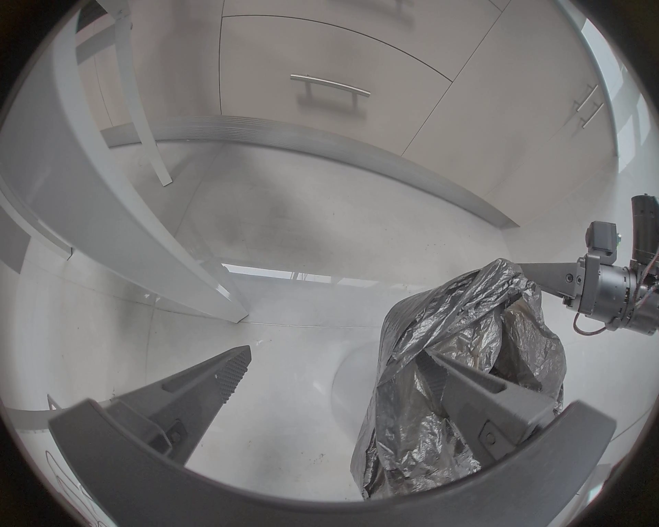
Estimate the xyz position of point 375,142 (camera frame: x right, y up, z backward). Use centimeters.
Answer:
(11.9, 31.6, -39.9)

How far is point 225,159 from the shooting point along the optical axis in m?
0.381

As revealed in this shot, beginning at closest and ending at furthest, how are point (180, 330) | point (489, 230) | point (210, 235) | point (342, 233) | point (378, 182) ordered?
point (180, 330) → point (210, 235) → point (342, 233) → point (378, 182) → point (489, 230)

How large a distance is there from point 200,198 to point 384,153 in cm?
49.9

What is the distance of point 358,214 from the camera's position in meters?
0.430

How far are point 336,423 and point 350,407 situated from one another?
0.037 meters

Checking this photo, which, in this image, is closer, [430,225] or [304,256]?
[304,256]

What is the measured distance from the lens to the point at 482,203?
0.608 m

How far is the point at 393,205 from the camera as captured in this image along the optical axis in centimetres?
48.7

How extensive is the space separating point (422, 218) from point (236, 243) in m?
0.515

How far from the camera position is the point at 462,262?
1.638 ft

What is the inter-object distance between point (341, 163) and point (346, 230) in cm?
24.6

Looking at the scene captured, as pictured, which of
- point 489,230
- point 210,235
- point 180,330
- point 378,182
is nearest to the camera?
point 180,330

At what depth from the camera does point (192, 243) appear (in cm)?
28.5

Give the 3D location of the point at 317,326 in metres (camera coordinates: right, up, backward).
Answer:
(-0.022, -0.108, -0.299)

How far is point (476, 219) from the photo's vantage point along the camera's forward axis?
66.3 centimetres

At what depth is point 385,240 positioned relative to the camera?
16.72 inches

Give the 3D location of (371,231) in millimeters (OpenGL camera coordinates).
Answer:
(100, 79, -420)

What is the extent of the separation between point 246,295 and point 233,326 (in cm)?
5.6

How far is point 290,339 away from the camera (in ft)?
0.909

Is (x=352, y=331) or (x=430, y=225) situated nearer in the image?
(x=352, y=331)

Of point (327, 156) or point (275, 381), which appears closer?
point (275, 381)

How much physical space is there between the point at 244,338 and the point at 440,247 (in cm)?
55.5
